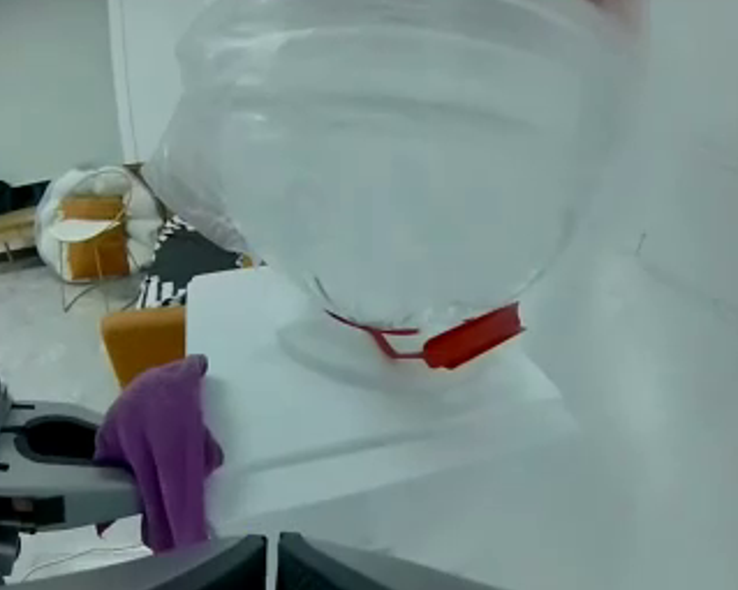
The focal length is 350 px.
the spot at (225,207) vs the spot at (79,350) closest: The spot at (225,207)
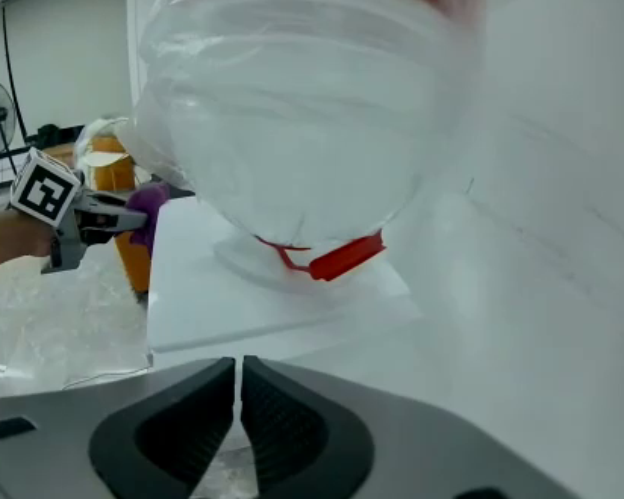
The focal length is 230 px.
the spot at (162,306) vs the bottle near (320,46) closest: The bottle near (320,46)
